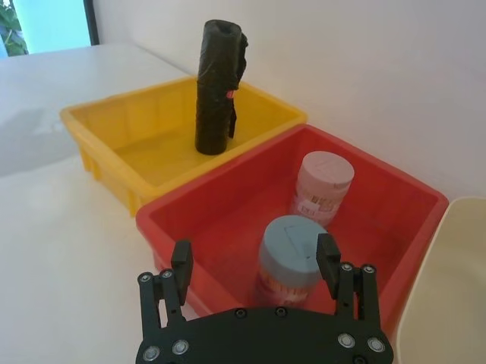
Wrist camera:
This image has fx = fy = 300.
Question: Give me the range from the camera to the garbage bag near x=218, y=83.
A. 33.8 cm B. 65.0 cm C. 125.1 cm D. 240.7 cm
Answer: A. 33.8 cm

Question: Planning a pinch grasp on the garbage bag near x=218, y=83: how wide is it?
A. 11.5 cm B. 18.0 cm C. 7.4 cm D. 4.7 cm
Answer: D. 4.7 cm

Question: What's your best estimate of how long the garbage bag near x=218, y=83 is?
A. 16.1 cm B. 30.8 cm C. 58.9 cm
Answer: A. 16.1 cm

